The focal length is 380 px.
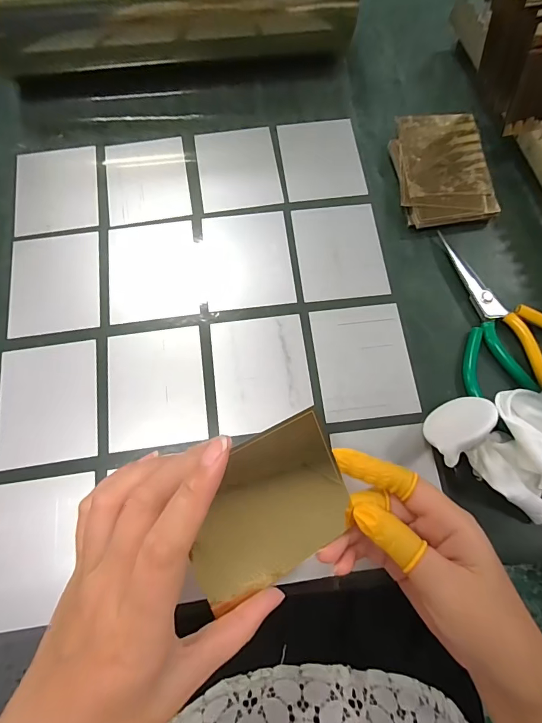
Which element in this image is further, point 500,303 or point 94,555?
point 500,303

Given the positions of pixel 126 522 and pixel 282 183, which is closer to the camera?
pixel 126 522

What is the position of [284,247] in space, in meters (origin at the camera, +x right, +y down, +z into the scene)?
(0.013, -0.108, 0.360)

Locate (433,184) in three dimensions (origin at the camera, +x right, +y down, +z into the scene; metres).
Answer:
(0.157, -0.170, 0.367)

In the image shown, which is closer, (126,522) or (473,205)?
(126,522)

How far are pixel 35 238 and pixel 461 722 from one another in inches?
23.21

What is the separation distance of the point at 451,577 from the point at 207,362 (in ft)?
0.742

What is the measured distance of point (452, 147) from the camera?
14.95 inches

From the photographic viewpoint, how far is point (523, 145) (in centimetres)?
37.0

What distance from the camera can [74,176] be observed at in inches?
14.99

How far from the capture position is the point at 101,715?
15.4cm

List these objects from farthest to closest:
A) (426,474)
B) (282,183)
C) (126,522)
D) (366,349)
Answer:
(282,183)
(366,349)
(426,474)
(126,522)

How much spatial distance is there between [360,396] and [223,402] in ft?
0.377

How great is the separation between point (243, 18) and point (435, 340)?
0.419 meters

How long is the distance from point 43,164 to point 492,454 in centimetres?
49.0

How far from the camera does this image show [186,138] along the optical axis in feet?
1.307

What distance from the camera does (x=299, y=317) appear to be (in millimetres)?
339

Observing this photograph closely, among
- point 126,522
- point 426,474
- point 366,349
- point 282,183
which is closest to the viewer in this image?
point 126,522

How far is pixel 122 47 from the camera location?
420 millimetres

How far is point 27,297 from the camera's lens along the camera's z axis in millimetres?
342

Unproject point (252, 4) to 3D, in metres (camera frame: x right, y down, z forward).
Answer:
(-0.020, -0.398, 0.425)

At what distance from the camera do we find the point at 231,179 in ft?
1.256

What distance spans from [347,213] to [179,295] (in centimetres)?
18.1
